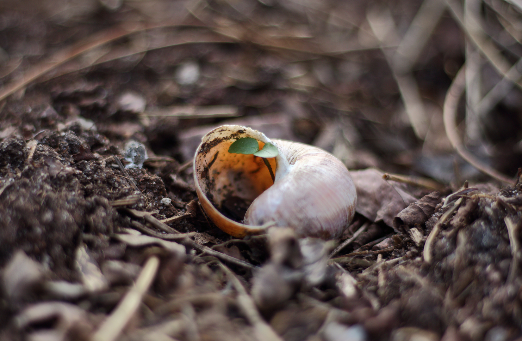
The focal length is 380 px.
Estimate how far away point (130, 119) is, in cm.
11.3
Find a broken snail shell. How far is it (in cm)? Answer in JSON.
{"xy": [280, 200], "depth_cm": 7.0}
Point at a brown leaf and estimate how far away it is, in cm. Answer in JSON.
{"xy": [380, 195], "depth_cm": 9.1}
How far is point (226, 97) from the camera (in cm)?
13.4
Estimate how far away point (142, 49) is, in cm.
14.6
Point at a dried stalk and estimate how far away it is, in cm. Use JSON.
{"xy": [453, 132], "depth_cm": 12.6}
